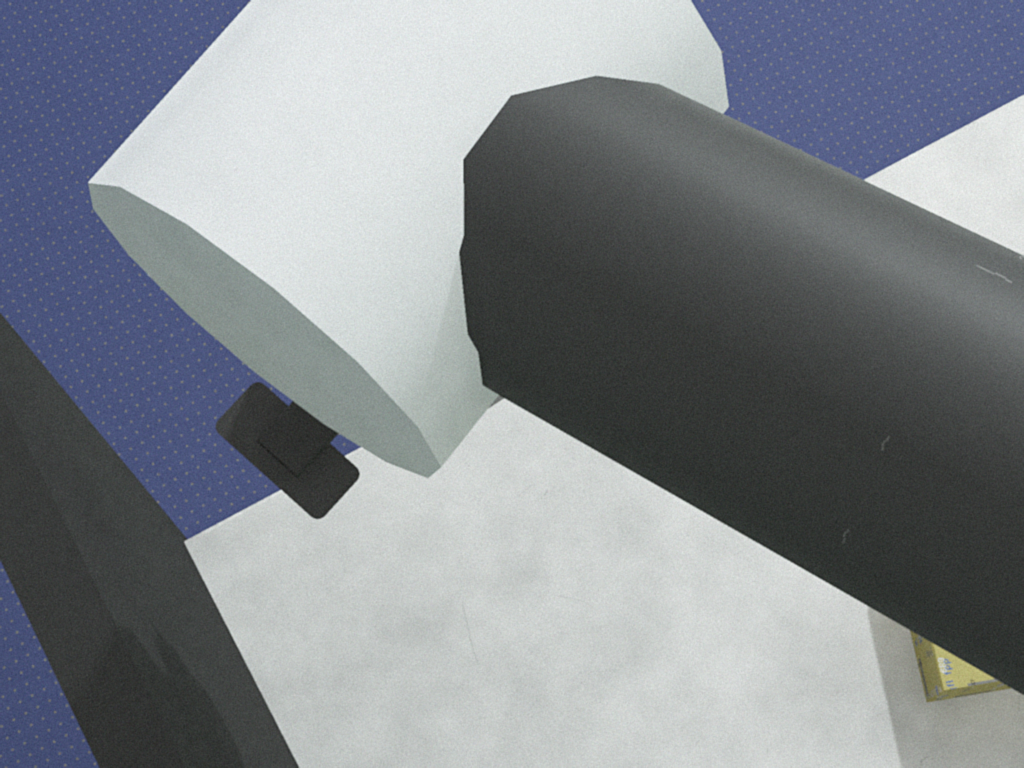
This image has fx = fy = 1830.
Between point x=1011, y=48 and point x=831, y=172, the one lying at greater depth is point x=1011, y=48.
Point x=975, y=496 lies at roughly 13 inches from the camera.
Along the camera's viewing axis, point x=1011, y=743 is 35 inches out.
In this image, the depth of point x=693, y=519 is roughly 36 inches.
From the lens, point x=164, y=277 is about 17 inches away.
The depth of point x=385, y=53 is 15 inches.
